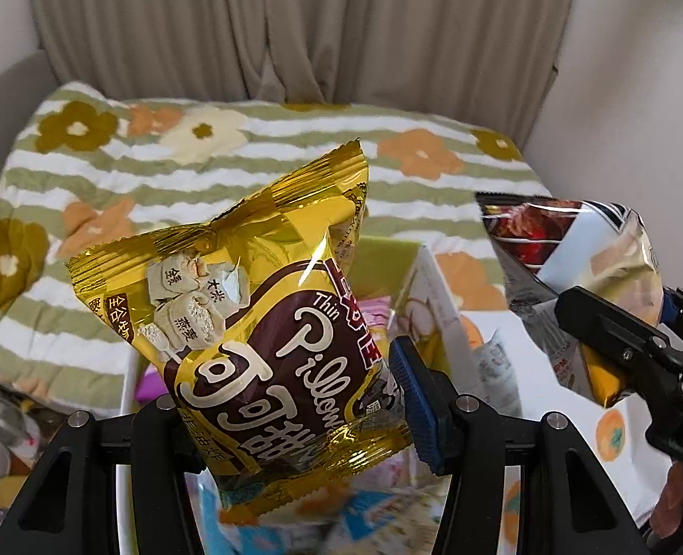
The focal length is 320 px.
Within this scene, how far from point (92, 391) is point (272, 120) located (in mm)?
1055

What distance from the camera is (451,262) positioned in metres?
0.79

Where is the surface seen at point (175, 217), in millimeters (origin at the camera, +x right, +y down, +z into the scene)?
(-438, -156, 760)

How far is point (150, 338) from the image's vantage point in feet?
0.24

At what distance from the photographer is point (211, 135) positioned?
0.95 meters

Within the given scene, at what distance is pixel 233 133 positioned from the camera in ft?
3.22

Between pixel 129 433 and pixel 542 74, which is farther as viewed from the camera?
pixel 542 74

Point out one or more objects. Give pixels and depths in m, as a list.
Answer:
- gold snack bag (262, 327): 0.075 m

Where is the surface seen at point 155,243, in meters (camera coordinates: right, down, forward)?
(-0.052, -0.009, 0.080)

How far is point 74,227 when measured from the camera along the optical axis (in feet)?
2.10

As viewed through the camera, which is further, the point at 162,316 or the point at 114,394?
the point at 114,394

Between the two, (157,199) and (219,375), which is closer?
(219,375)

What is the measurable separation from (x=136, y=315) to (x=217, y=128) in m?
1.12

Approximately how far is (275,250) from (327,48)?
49.82 inches

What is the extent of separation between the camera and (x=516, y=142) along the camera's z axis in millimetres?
1375

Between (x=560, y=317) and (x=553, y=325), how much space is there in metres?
0.01

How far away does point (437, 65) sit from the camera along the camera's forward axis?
1.10m

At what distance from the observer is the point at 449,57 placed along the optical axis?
3.497 ft
